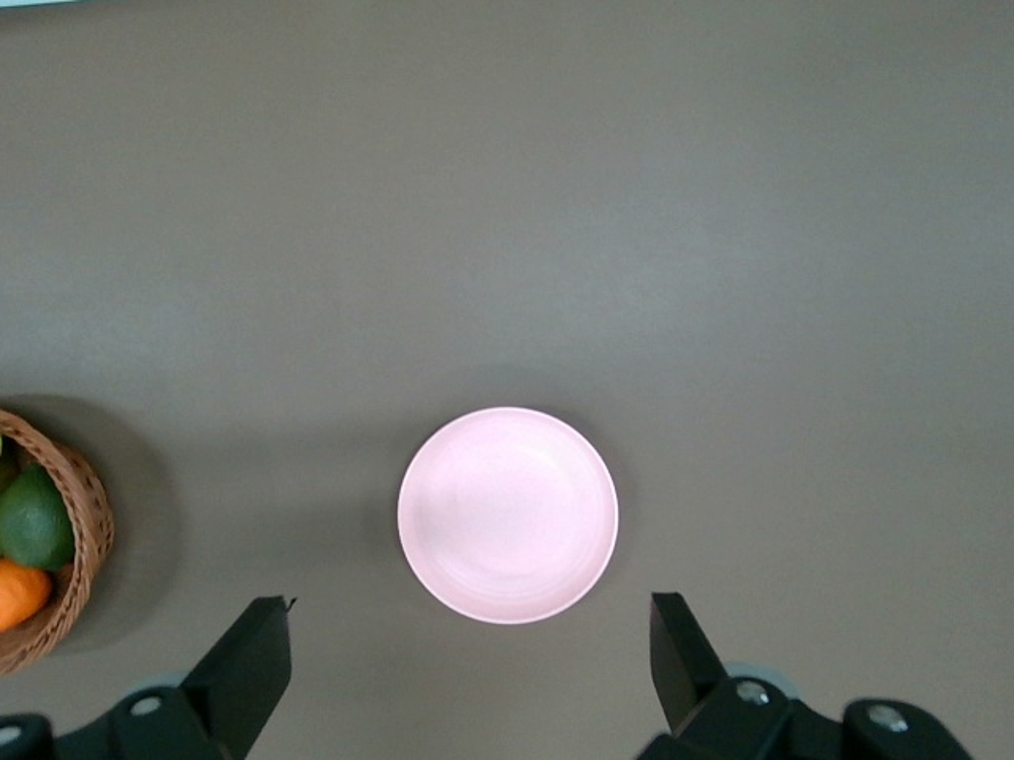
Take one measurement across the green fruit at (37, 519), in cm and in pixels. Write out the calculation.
Actual size: about 8.5 cm
Endpoints: (37, 466), (37, 567)
Apparent size = 567 - 466 = 101 px
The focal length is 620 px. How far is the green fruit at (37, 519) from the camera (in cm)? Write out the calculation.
Distance from the camera = focal length * actual size / apparent size = 620 * 8.5 / 101 = 52.2 cm
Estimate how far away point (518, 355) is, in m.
0.565
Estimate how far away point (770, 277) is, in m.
0.556
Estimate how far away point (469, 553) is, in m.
0.571
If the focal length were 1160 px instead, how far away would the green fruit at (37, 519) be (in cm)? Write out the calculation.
Distance from the camera = focal length * actual size / apparent size = 1160 * 8.5 / 101 = 97.6 cm
